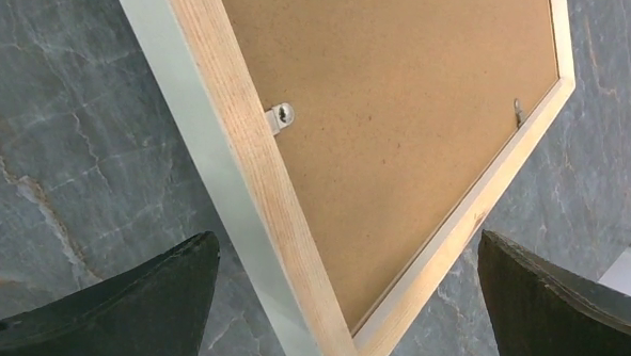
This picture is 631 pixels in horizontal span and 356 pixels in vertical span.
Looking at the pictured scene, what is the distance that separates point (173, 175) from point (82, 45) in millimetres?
59

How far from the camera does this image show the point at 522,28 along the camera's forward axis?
30.2 centimetres

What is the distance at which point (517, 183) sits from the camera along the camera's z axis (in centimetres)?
36.8

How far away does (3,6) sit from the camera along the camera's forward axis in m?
0.16

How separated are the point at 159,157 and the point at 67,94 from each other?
0.132 ft

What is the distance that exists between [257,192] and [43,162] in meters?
0.09

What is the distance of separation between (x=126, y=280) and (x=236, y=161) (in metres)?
0.04

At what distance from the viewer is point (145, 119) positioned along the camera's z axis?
7.54 inches

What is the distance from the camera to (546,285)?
9.4cm

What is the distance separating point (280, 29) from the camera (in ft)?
0.54

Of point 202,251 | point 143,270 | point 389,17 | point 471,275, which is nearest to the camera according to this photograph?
point 143,270

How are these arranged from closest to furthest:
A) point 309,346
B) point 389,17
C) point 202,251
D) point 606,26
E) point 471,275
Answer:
1. point 202,251
2. point 309,346
3. point 389,17
4. point 471,275
5. point 606,26

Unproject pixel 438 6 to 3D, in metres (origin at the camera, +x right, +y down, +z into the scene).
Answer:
(0.063, -0.087, 0.232)

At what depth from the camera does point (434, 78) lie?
0.755 feet

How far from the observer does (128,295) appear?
94mm

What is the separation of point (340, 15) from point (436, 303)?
0.22 m

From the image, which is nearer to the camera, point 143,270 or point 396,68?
point 143,270

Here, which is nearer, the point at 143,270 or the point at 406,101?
the point at 143,270

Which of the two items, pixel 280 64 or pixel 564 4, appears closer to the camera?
pixel 280 64

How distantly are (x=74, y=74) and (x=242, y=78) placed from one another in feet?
0.26

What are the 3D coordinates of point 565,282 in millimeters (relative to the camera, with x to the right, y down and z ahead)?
(53, 22, 93)

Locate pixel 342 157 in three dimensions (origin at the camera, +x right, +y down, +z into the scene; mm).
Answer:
(11, -8, 185)

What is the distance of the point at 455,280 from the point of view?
13.06 inches
